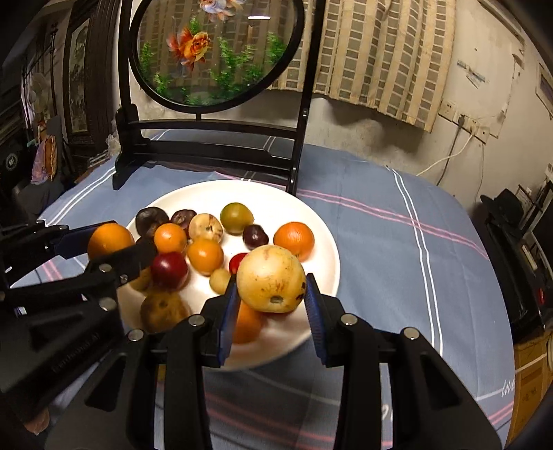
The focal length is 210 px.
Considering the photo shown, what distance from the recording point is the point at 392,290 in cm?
22.0

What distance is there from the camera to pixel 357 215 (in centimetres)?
31.2

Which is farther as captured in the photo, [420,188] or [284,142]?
[284,142]

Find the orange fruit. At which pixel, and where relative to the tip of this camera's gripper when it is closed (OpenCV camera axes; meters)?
[109,239], offset (-0.100, -0.028, -0.030)

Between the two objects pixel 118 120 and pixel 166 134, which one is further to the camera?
pixel 166 134

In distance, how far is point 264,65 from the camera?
0.777ft

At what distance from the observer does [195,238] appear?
22.6 cm

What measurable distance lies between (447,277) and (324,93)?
2.671 feet

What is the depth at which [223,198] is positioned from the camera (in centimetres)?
30.0

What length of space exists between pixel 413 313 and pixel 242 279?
218 millimetres

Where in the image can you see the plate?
(321,222)

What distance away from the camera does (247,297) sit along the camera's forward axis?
10.0 centimetres

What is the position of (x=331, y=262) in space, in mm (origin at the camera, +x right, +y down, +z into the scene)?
(61, 39, 218)

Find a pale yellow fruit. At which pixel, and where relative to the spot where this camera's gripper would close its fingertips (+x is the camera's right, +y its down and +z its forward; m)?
[271,279], offset (-0.002, -0.012, -0.033)

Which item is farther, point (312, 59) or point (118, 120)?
point (118, 120)

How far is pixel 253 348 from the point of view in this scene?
15.7 centimetres

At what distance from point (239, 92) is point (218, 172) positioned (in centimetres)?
15.2

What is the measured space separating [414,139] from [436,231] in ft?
2.298

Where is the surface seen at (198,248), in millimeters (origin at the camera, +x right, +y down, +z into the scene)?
(-77, 22, 207)

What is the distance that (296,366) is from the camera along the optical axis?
0.163m
